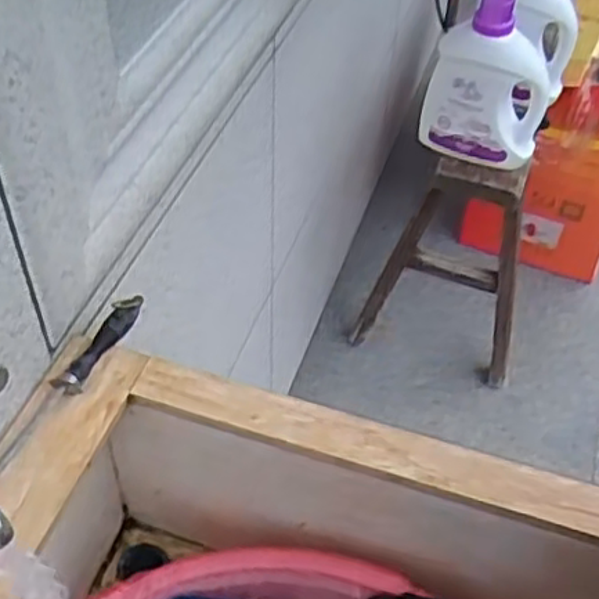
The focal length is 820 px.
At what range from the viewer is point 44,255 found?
0.56 metres

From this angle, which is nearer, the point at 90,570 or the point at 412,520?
the point at 412,520

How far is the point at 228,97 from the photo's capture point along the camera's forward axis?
851mm

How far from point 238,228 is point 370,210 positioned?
2.436 feet

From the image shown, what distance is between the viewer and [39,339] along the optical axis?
1.948 ft

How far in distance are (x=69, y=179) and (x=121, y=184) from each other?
83 millimetres

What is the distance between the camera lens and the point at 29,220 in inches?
20.86

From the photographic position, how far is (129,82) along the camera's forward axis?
0.61 m

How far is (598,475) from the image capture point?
1.50 meters

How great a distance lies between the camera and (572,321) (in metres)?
1.80

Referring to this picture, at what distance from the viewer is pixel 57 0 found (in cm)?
49.3

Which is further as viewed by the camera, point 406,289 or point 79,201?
point 406,289

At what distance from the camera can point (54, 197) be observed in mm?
538

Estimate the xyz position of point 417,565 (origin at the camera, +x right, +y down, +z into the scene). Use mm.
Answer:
(91, 208, 648)

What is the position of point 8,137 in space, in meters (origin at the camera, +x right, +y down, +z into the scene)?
(-0.174, -0.097, 0.482)

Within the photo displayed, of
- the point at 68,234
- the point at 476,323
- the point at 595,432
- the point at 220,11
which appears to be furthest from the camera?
the point at 476,323

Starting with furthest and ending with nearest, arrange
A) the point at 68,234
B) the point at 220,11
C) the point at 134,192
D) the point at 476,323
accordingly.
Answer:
the point at 476,323 > the point at 220,11 > the point at 134,192 > the point at 68,234

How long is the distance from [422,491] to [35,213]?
324mm

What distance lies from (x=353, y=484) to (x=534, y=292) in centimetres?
136.1

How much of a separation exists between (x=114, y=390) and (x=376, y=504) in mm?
211

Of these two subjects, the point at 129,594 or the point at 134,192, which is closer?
the point at 129,594

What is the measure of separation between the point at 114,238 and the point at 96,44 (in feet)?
0.52

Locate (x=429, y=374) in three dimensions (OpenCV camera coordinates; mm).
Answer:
(258, 149, 1647)
